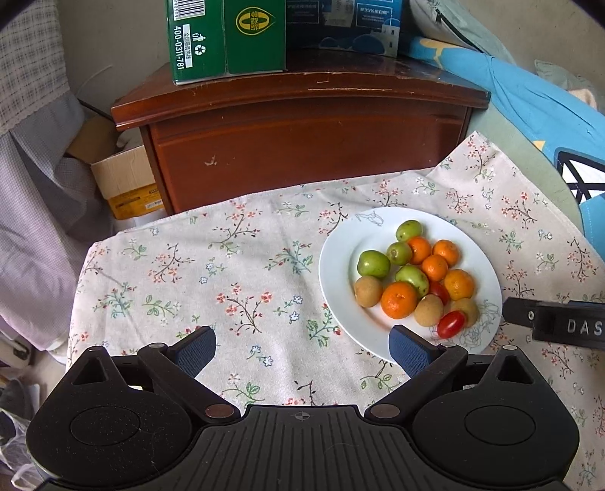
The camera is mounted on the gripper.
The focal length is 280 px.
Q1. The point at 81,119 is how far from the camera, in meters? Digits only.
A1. 0.369

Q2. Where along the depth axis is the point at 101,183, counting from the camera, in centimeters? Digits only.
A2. 37.3

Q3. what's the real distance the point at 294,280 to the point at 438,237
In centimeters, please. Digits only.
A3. 18.3

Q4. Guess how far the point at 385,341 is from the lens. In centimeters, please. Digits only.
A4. 22.8

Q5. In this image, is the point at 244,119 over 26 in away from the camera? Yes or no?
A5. No

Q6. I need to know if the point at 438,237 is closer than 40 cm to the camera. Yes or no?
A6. Yes

